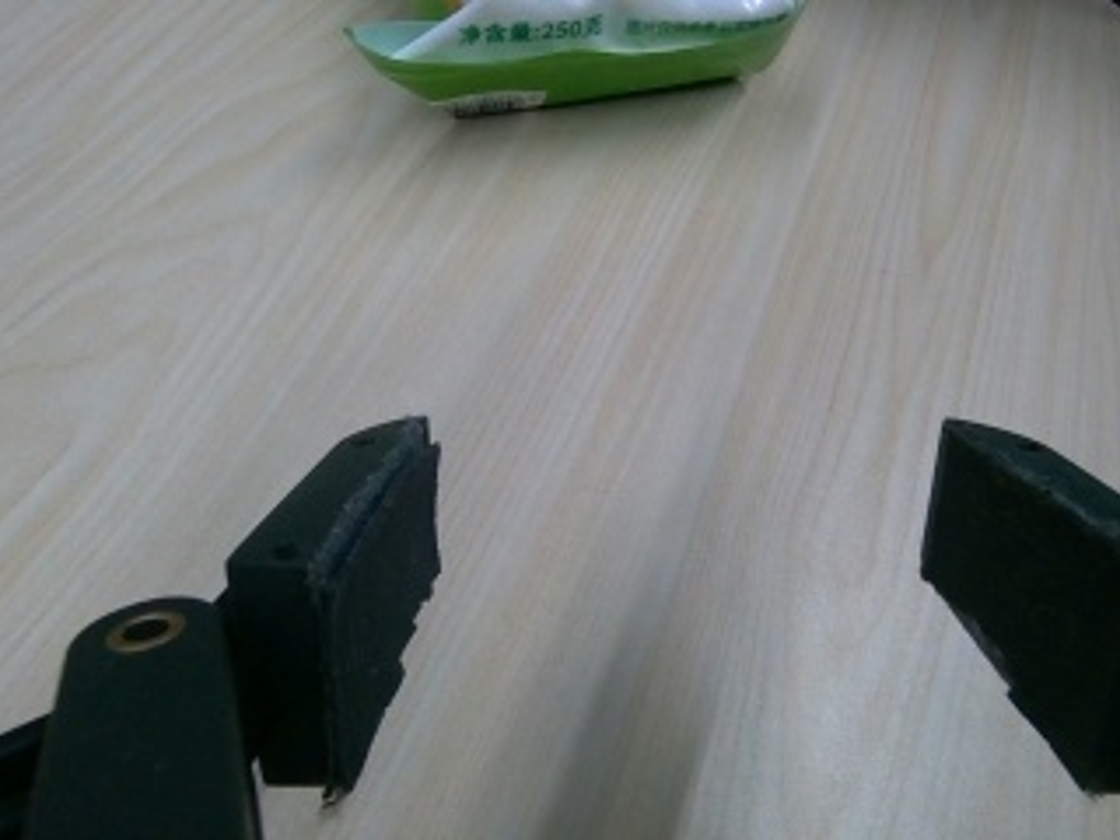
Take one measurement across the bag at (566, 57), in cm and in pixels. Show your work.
True size ~ 11.6 cm
Edge pixels: (365, 57), (771, 57)
Size in pixels = 771 - 365 = 406 px
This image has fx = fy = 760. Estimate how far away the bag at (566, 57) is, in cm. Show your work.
Distance = focal length * true size / size in pixels = 760 * 11.6 / 406 = 21.7 cm
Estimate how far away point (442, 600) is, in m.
0.148
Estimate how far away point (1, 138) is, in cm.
19.4
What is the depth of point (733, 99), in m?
0.243
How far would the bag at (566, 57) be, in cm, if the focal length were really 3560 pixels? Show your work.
Distance = focal length * true size / size in pixels = 3560 * 11.6 / 406 = 101.7 cm
